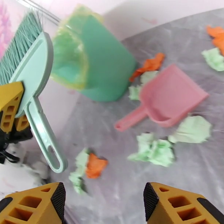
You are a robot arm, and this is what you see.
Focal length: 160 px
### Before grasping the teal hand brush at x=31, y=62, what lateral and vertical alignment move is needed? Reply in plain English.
For a straight-on approach to the teal hand brush at x=31, y=62, shift the end effector 8.1cm to the left and 6.4cm up.

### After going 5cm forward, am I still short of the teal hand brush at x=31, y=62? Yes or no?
yes

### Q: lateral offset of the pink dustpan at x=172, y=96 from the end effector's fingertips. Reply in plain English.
The lateral offset of the pink dustpan at x=172, y=96 from the gripper fingertips is 15.4cm to the right.

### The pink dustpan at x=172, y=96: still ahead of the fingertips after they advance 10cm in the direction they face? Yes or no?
yes

